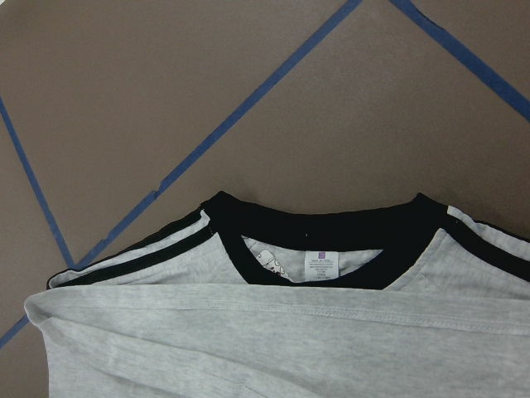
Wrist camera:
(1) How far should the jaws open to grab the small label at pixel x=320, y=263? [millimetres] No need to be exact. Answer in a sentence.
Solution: The breadth of the small label at pixel x=320, y=263 is about 25 mm.
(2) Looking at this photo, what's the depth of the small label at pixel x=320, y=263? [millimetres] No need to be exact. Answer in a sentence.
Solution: The distance from the camera to the small label at pixel x=320, y=263 is 289 mm.
